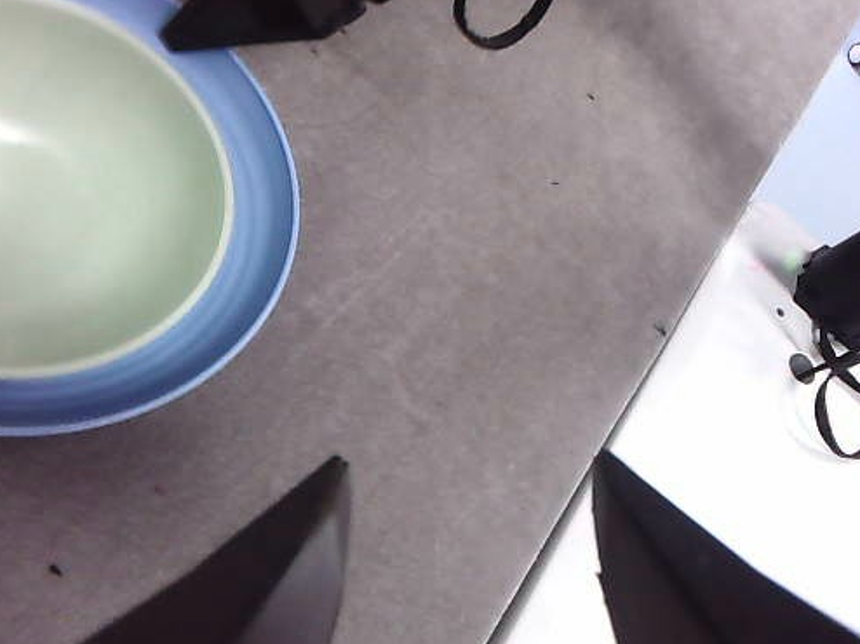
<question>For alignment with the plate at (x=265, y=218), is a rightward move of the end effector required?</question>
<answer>No.</answer>
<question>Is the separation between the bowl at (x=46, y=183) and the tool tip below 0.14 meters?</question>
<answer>No.</answer>
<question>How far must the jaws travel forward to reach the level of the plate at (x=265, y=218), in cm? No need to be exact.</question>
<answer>21 centimeters.</answer>
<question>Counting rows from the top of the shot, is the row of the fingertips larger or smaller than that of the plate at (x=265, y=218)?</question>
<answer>Larger.</answer>
